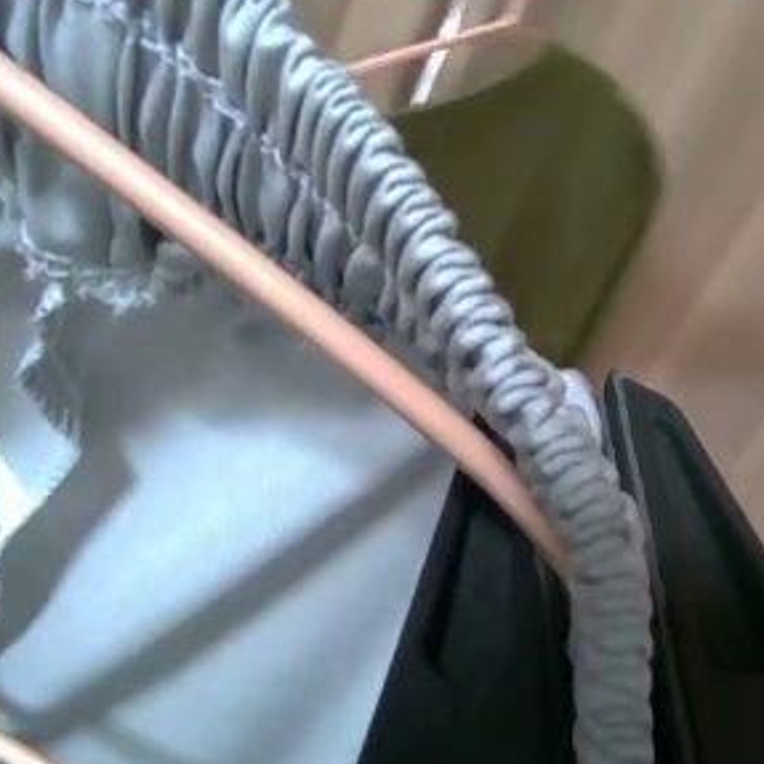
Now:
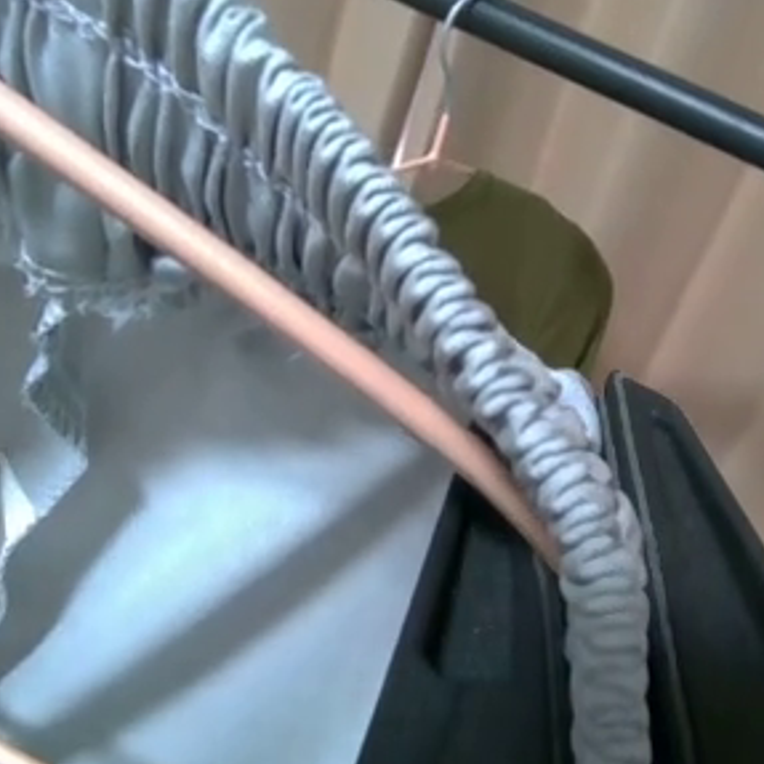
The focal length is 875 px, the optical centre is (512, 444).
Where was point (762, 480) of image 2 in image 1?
out of view
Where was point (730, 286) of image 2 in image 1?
out of view
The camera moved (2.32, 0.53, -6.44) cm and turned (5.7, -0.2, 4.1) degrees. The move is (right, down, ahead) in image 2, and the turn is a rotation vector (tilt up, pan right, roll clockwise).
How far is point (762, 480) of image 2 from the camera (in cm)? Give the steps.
In image 1: out of view, so can't triangulate
Depth ≈ 67.0 cm
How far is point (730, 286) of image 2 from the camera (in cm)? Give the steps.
In image 1: out of view, so can't triangulate
Depth ≈ 60.6 cm
